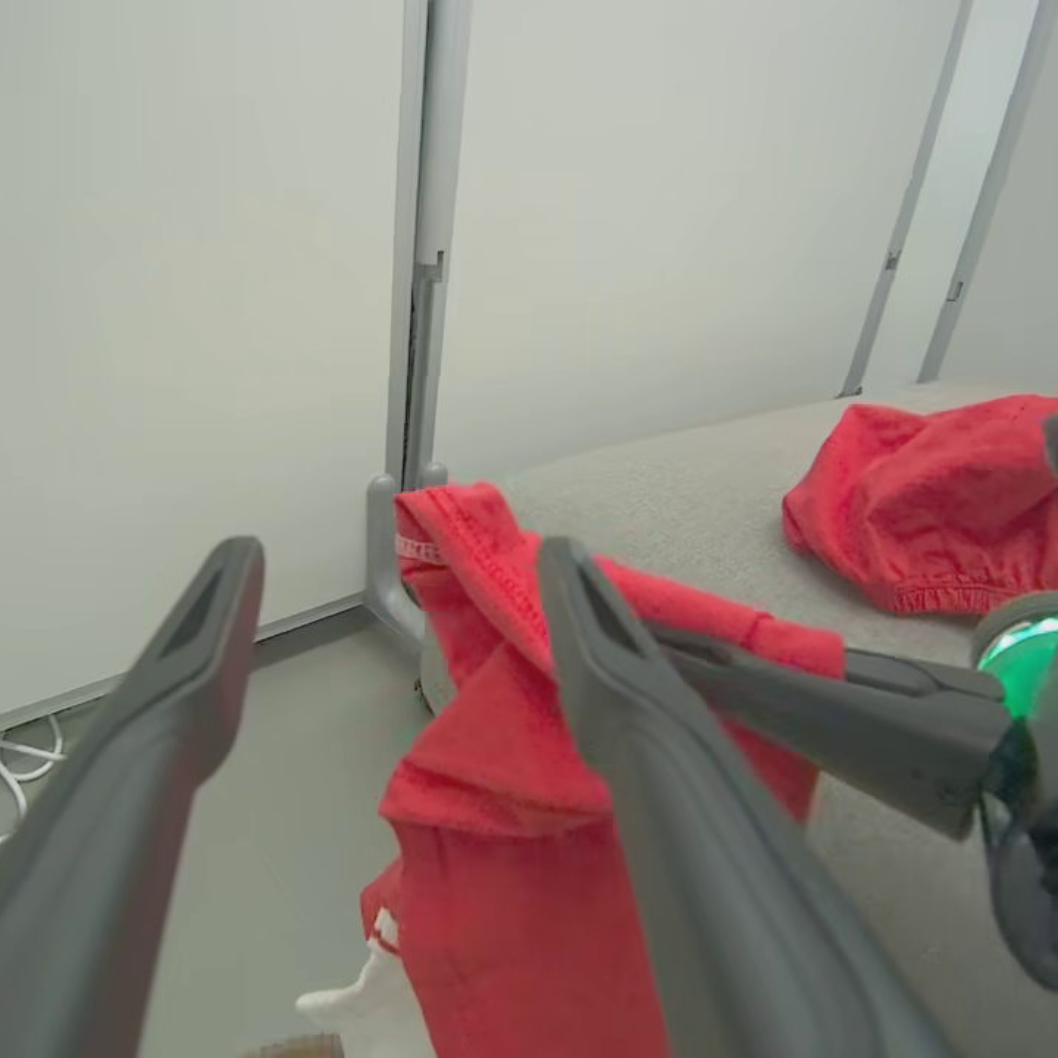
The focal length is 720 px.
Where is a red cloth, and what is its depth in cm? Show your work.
Location: (930, 509)
Edges: (955, 411), (967, 613)
Apparent span = √((967 − 955)² + (613 − 411)²) = 202 px
Real span ≈ 11.9 cm
Distance from the camera = focal length × real span / apparent span = 720 × 11.9 / 202 = 42.4 cm
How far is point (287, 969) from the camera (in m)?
0.575
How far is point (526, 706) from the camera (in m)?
0.168
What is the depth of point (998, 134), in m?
1.189
